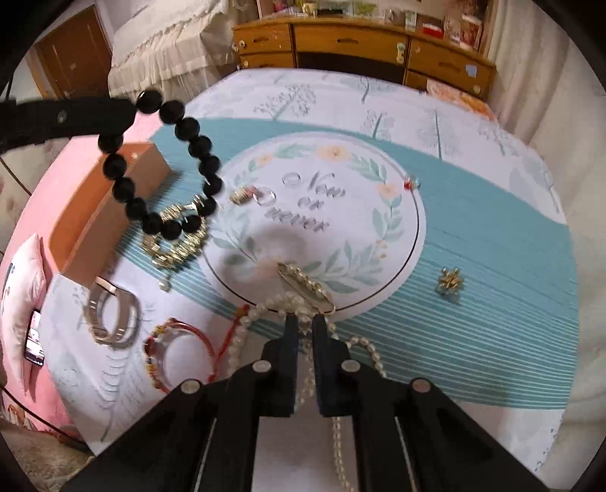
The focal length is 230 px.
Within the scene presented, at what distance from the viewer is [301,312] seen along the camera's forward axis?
0.152 meters

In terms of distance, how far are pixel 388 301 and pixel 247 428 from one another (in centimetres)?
12.7

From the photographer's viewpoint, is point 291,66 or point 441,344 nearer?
point 441,344

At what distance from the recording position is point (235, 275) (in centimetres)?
17.0

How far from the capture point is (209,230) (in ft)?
0.622

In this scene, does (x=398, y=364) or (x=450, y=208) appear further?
(x=450, y=208)

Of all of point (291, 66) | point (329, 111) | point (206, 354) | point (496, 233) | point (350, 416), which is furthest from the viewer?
point (291, 66)

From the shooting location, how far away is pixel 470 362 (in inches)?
4.93

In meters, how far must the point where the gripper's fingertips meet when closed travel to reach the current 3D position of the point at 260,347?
0.041

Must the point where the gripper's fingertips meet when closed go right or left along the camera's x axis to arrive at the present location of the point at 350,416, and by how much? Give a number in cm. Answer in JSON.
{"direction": "right", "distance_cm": 2.9}

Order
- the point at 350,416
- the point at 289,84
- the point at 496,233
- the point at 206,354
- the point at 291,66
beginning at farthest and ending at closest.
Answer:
the point at 291,66, the point at 289,84, the point at 496,233, the point at 206,354, the point at 350,416

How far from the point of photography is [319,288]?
0.159 meters

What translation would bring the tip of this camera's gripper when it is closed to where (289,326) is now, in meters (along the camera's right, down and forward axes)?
(-0.008, -0.005, -0.022)

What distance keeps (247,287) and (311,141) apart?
0.171m

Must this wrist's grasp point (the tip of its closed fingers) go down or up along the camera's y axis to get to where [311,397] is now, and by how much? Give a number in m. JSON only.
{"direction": "down", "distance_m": 0.050}

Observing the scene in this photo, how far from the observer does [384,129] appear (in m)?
0.236

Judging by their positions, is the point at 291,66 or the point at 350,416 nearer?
the point at 350,416

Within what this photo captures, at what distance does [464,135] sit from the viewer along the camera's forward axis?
23.2 centimetres

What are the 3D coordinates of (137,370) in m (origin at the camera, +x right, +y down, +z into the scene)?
(-0.139, 0.091, 0.140)

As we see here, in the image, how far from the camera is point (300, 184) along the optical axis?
8.00 inches

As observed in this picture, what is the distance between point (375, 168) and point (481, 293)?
0.151 m

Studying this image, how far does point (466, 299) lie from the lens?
0.479 ft

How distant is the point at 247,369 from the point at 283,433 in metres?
0.085

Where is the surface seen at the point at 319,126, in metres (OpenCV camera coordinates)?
(0.018, -0.160, 0.243)

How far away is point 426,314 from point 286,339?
107 mm

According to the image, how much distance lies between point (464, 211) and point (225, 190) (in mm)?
231

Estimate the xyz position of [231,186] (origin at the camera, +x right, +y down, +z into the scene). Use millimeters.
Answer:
(-71, -73, 211)
